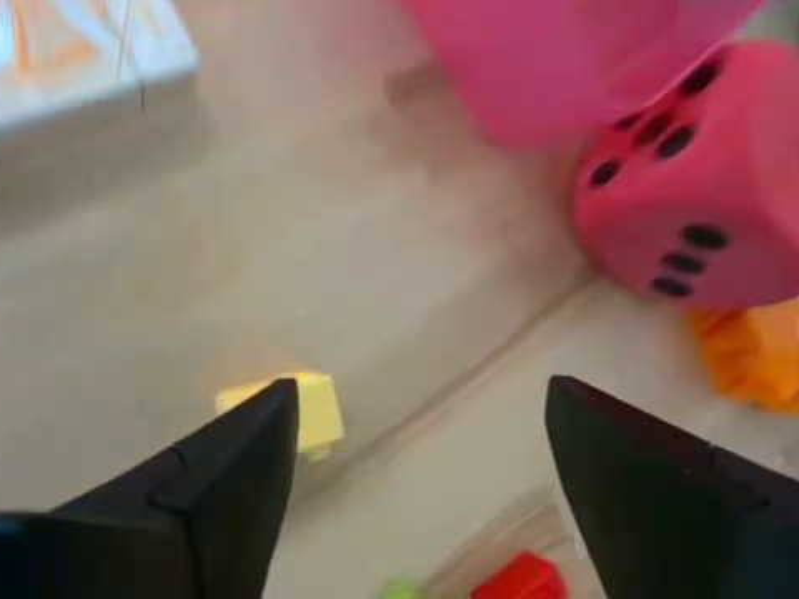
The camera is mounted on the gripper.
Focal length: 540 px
Nudging the red die at (724, 173) so it sits nearer the image's vertical centre line means moving it which way, right or left?
Answer: left
The white card box at (10, 69) would vanish from the frame earliest under a pan in which direction, left or right?
Answer: right
Does the red die at (724, 173) lie within pixel columns 0 to width / 2?
Answer: no
